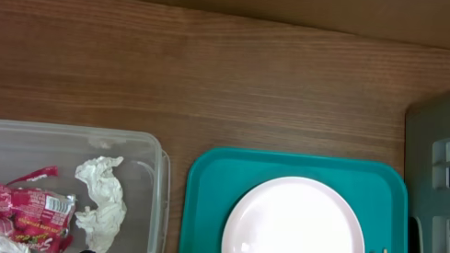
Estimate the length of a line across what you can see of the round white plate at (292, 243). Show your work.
Physical span: about 18.6 cm
Edges: (222, 251), (363, 251)
Span in the image = 363 - 222 = 141 px
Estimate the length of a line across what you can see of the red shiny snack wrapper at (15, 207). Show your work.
Physical span: about 6.0 cm
Edges: (9, 237), (20, 187)
Span in the image = sqrt((20 - 9)^2 + (237 - 187)^2) = 51 px
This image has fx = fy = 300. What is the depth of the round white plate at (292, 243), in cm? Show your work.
Distance = focal length * physical span / span in the image = 300 * 18.6 / 141 = 39.6 cm
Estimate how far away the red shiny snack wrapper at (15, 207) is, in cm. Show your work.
Distance = focal length * physical span / span in the image = 300 * 6.0 / 51 = 35.3 cm
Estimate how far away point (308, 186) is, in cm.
40.3
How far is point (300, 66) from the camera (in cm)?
44.8
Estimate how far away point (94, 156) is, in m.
0.389
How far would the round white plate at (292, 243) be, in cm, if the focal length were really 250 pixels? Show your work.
Distance = focal length * physical span / span in the image = 250 * 18.6 / 141 = 33.0 cm
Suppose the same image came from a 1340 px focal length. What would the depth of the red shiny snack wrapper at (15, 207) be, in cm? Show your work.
Distance = focal length * physical span / span in the image = 1340 * 6.0 / 51 = 157.6 cm
